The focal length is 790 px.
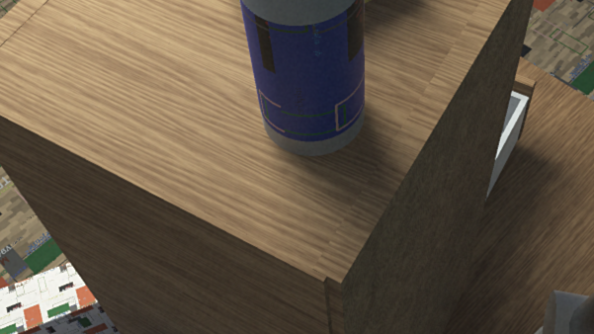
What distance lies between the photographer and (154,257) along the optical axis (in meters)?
0.56

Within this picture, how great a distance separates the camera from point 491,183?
3.606 ft

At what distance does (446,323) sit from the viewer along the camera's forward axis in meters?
1.03

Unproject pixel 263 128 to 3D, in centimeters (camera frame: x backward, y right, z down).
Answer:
(-47.5, -2.0, -2.3)

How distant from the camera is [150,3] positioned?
54.0 cm

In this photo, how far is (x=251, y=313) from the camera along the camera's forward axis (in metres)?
0.54

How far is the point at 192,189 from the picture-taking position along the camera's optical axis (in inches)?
17.95

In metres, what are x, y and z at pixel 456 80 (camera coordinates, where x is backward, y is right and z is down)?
(-0.484, 0.099, -0.054)

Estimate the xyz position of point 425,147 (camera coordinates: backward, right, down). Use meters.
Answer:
(-0.467, 0.077, -0.012)

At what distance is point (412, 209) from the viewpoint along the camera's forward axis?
1.675 ft

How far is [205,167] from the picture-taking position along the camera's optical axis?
463mm

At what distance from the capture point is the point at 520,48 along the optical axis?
641 millimetres
